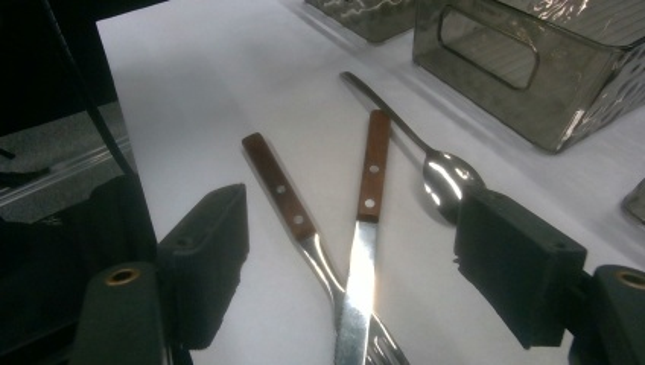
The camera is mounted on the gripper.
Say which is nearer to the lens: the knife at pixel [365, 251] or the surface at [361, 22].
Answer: Measured from the camera, the closer of the knife at pixel [365, 251] and the surface at [361, 22] is the knife at pixel [365, 251].
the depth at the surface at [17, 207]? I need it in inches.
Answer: In camera coordinates, the surface at [17, 207] has a depth of 42.8 in.
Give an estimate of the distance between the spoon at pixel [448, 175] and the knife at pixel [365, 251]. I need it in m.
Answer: distance from the spoon at pixel [448, 175] to the knife at pixel [365, 251] is roughly 0.070 m
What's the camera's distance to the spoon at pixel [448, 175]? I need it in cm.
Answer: From the lens, the spoon at pixel [448, 175] is about 20.3 cm away.
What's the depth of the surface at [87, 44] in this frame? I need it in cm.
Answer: Seen from the camera, the surface at [87, 44] lies at a depth of 113.2 cm.
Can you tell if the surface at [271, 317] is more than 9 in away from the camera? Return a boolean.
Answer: False
